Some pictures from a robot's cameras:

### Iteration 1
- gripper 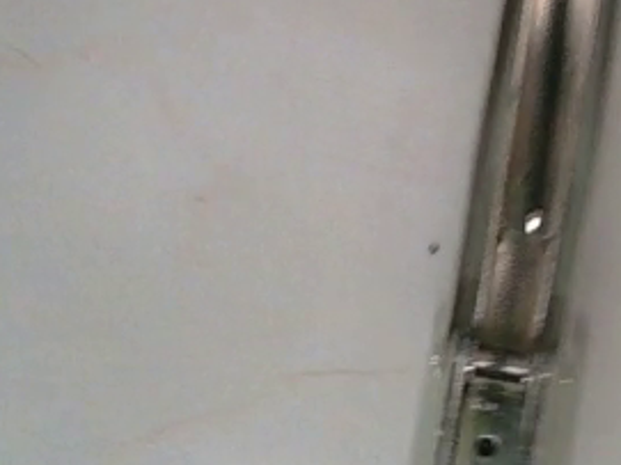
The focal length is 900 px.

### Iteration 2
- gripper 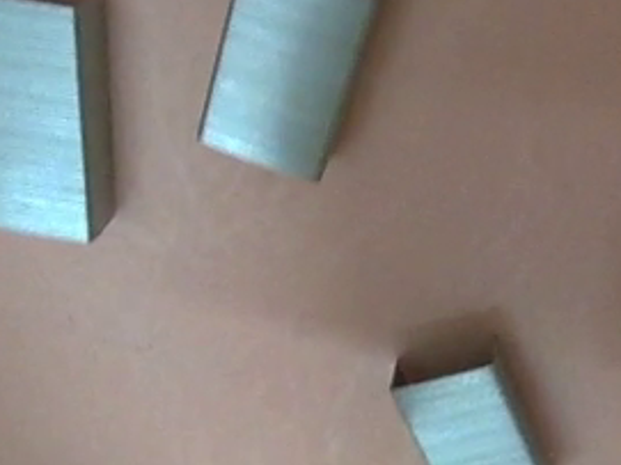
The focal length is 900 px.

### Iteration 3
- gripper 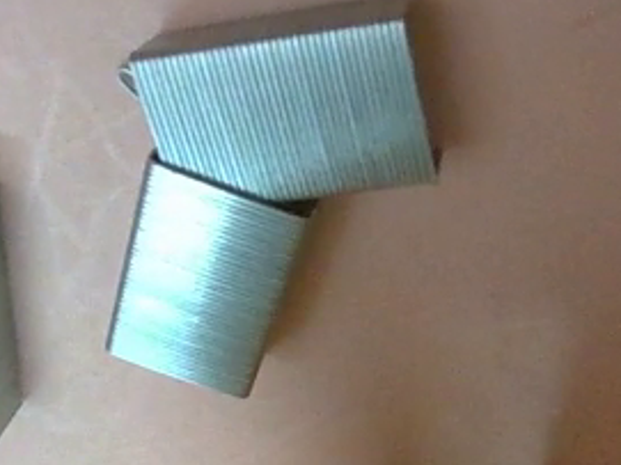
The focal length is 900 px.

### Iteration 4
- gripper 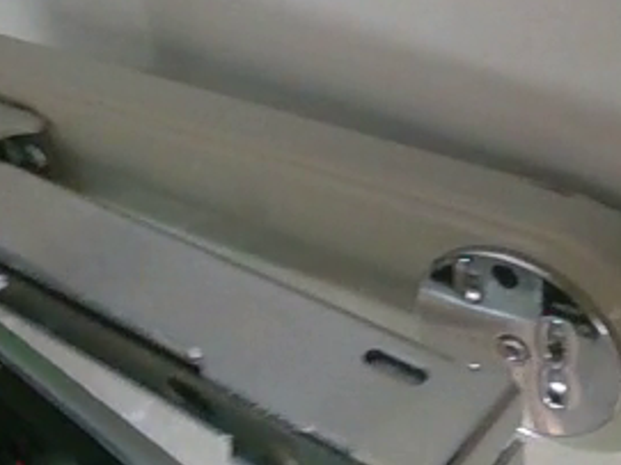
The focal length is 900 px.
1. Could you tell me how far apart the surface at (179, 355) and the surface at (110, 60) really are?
93 millimetres
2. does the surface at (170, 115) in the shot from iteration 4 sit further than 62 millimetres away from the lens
yes
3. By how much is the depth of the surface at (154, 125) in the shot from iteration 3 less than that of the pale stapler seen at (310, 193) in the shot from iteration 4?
48 millimetres
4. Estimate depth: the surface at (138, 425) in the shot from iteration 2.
122 millimetres
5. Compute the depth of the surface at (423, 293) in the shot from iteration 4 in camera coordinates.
105 millimetres
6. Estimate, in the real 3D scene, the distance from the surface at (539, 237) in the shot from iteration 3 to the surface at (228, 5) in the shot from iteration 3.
30 millimetres
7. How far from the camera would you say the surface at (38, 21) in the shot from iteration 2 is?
88 millimetres
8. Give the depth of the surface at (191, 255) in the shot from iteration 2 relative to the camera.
106 millimetres
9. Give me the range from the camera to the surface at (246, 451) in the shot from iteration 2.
121 millimetres
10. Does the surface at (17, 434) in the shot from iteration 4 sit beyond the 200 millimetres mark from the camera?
yes
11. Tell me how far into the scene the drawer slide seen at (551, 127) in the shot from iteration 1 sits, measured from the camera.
159 millimetres
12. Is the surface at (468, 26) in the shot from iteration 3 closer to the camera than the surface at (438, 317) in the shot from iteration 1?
yes
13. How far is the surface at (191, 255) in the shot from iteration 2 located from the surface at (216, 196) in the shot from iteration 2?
9 millimetres
